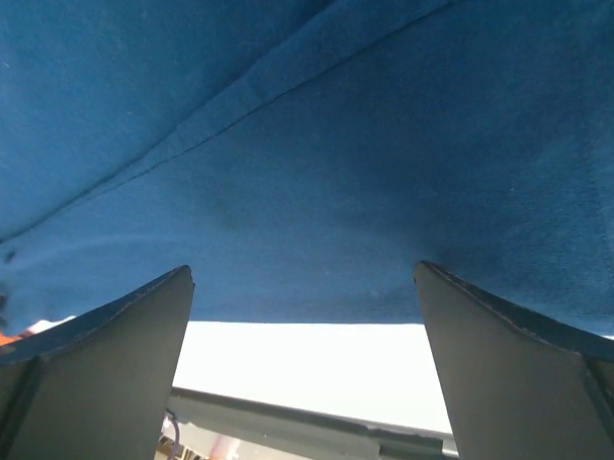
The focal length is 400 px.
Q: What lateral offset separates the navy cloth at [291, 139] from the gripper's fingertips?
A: Roughly 4 millimetres to the left for the navy cloth.
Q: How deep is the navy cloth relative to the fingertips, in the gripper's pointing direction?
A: The navy cloth is 24 millimetres ahead.
